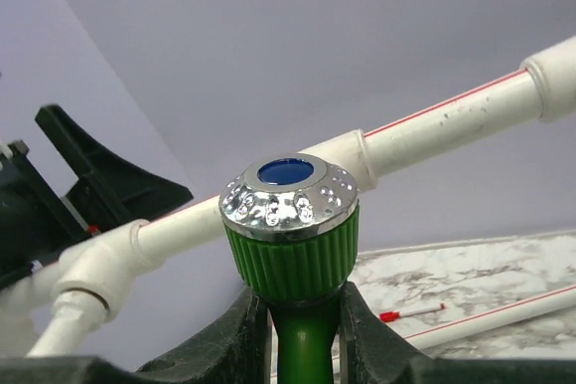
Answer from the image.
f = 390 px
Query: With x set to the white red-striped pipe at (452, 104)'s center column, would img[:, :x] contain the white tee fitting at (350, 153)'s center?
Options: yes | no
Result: yes
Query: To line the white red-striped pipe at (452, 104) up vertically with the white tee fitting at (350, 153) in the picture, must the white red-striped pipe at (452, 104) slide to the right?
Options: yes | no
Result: no
